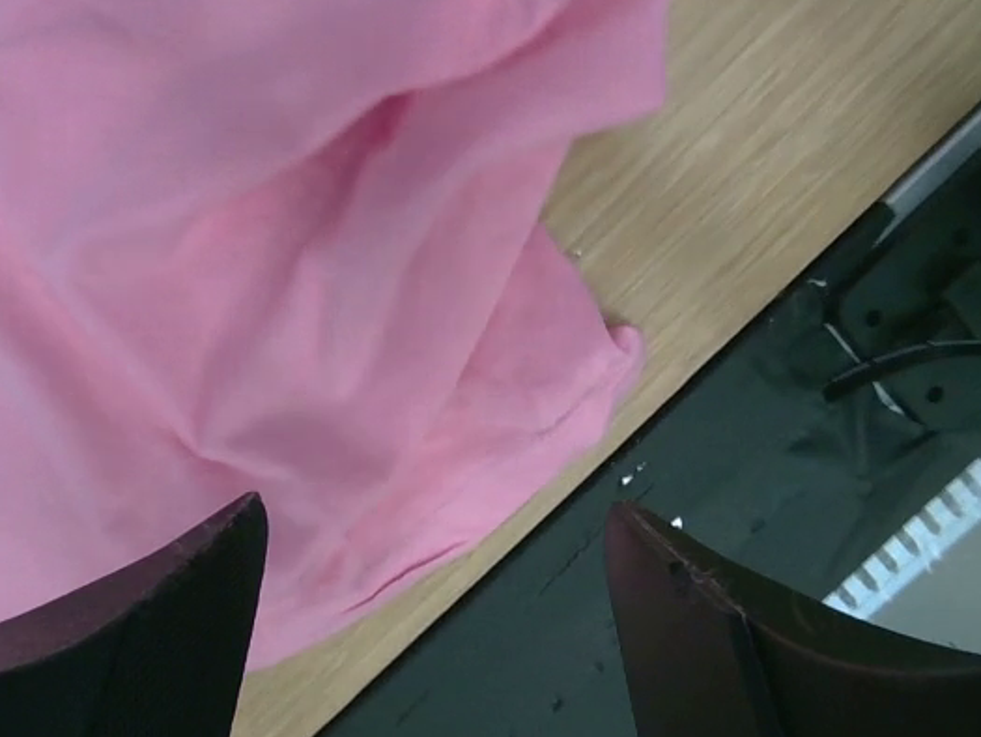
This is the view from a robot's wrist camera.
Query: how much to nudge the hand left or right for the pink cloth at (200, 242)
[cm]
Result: Left by 8.1 cm
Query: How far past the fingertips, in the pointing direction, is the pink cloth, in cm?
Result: 12.2 cm
